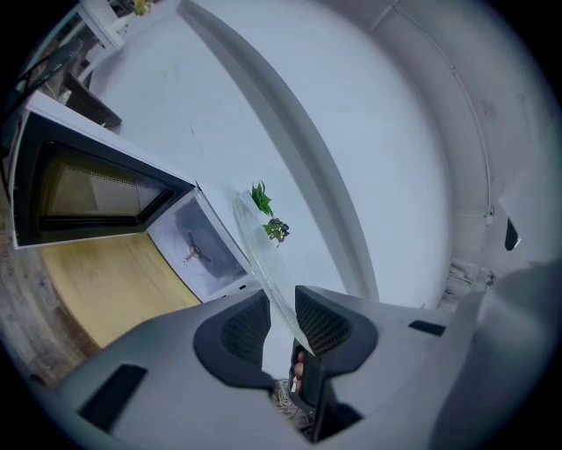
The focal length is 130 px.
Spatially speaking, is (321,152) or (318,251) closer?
(321,152)

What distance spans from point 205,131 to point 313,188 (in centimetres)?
65.2

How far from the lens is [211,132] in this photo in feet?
1.79

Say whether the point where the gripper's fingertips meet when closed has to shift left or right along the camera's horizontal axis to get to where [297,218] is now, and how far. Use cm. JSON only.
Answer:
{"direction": "right", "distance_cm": 7.4}

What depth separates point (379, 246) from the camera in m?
0.69

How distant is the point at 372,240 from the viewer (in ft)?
2.18

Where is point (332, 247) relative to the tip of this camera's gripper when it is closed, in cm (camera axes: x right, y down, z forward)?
(29.8, 7.9, 65.6)

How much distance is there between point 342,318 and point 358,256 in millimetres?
725

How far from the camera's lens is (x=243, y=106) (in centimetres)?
55.6

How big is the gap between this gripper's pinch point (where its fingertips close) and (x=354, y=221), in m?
0.62

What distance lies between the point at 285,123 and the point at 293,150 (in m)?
0.17

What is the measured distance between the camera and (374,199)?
629 millimetres

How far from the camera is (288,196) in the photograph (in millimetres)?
672

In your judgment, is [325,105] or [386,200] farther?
[386,200]

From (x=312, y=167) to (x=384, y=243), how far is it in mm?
632

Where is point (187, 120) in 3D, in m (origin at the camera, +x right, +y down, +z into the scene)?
(-0.500, -0.556, 0.504)

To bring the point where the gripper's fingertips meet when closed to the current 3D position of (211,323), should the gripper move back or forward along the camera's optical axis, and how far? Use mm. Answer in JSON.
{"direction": "back", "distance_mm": 55}

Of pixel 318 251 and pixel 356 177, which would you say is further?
pixel 318 251

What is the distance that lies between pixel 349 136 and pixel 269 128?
41.6cm

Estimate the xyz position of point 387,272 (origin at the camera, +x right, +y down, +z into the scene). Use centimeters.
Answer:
(74.7, 33.5, 76.0)

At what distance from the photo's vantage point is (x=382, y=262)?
2.368 feet

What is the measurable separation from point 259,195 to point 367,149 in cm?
62.0

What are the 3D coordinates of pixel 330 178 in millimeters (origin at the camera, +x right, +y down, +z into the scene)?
(237, -226, 602)

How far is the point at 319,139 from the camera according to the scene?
552 mm

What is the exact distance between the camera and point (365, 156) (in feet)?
1.91
